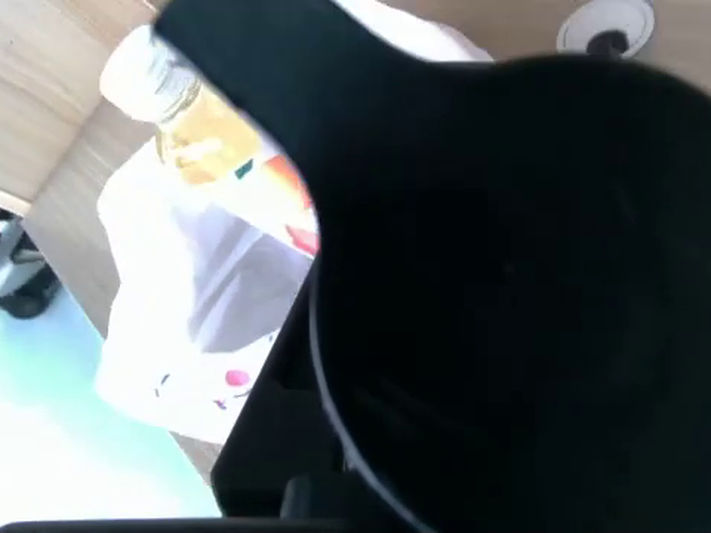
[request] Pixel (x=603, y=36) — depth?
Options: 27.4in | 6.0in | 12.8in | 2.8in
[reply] 12.8in
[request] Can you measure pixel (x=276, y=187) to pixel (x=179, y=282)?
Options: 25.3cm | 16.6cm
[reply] 16.6cm
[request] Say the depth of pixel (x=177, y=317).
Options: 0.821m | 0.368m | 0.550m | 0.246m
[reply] 0.368m
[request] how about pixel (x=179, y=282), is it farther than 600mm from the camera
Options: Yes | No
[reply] No
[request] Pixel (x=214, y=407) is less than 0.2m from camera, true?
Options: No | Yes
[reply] No
